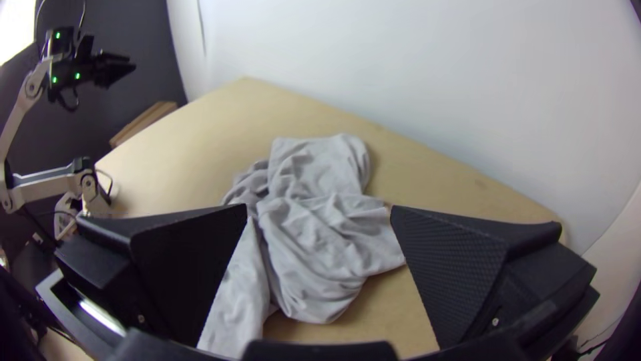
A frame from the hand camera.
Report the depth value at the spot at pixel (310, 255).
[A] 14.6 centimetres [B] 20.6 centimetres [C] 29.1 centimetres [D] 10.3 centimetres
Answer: C
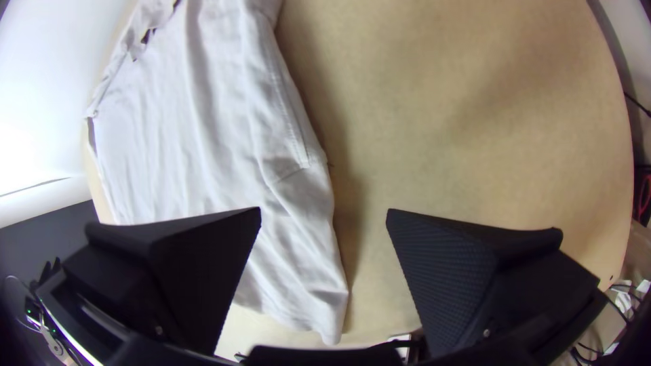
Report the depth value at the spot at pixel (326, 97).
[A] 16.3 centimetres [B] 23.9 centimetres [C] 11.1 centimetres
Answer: A
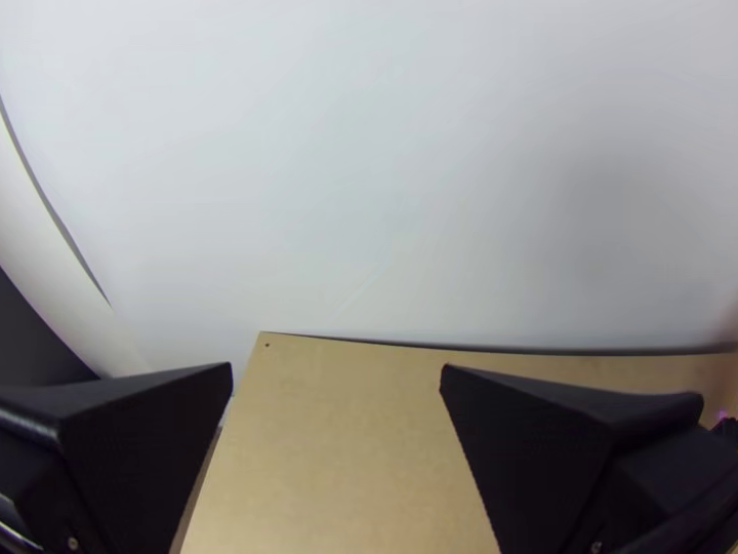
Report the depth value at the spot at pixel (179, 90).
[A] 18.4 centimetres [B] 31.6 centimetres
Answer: B
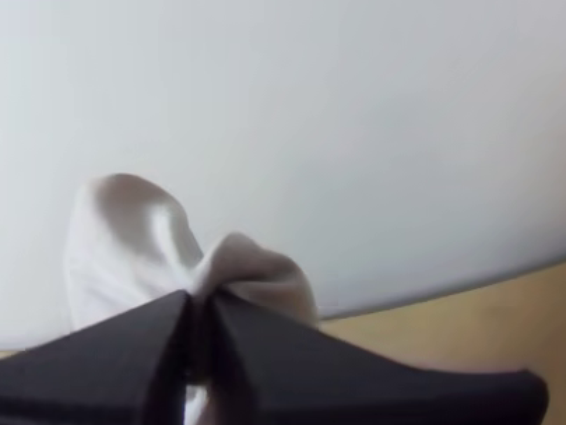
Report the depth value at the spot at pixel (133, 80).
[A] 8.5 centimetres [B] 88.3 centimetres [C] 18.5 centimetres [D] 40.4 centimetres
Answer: D
